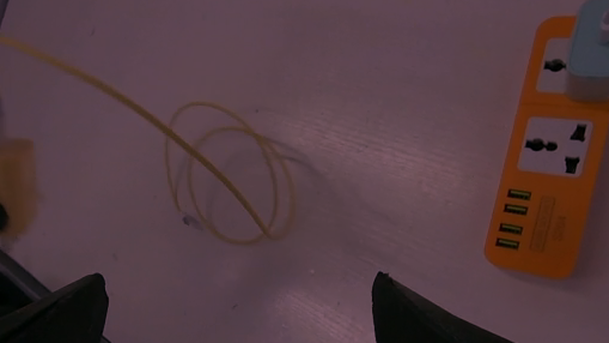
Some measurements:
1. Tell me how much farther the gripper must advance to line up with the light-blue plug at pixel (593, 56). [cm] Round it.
14
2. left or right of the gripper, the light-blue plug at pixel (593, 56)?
right
